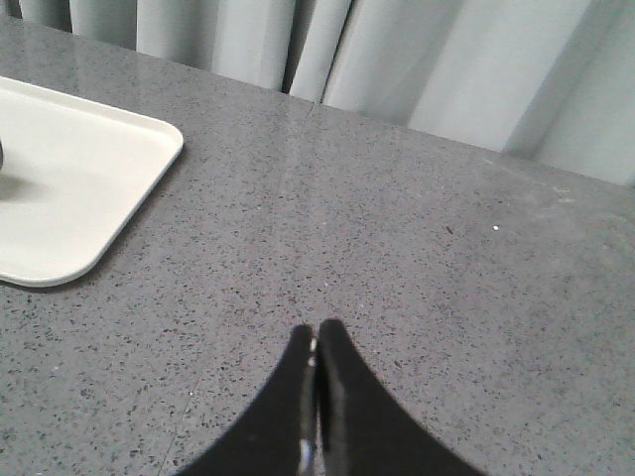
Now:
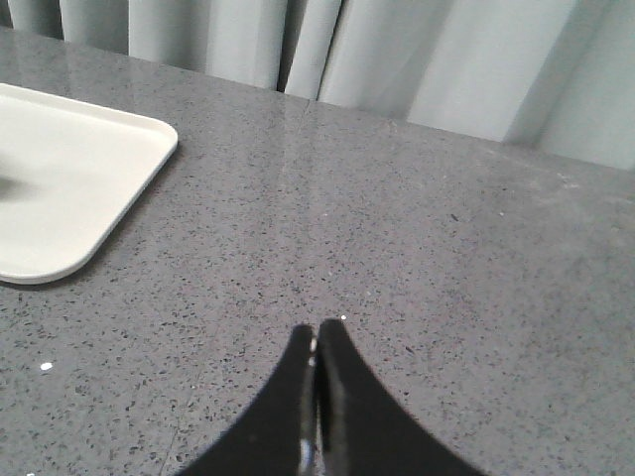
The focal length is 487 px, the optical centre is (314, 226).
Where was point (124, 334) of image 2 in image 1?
[127, 339]
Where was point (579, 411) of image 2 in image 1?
[555, 428]
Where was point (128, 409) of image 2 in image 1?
[129, 413]
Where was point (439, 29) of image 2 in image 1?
[445, 38]
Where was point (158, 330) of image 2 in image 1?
[159, 337]
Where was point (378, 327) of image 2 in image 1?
[369, 340]
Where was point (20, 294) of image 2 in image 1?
[29, 296]
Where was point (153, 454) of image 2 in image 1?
[151, 458]
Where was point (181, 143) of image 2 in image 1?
[186, 145]
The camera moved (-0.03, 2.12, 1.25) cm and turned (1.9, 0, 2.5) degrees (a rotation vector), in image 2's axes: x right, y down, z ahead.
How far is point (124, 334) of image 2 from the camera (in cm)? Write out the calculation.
Same point in image 1: (127, 339)
Lens distortion: small
Corrected for the turn = (127, 339) rotated by (-1.9, 0, -2.5) degrees = (131, 364)
Disparity in y = 364 - 334 = 30 px
Pixels from centre = 364 - 226 = 138 px
Depth = (focal length * move down - pixels from centre * move ahead) / disparity = (487 * 2.12 - 138 * 1.25) / 30 = (1032.44 - 172.5) / 30 = 859.94 / 30 = 28.7 cm
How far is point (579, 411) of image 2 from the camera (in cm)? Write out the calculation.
Same point in image 1: (555, 428)
Lens distortion: small
Corrected for the turn = (555, 428) rotated by (-1.9, 0, -2.5) degrees = (567, 436)
Disparity in y = 436 - 411 = 25 px
Pixels from centre = 436 - 226 = 210 px
Depth = (focal length * move down - pixels from centre * move ahead) / disparity = (487 * 2.12 - 210 * 1.25) / 25 = (1032.44 - 262.5) / 25 = 769.94 / 25 = 30.8 cm
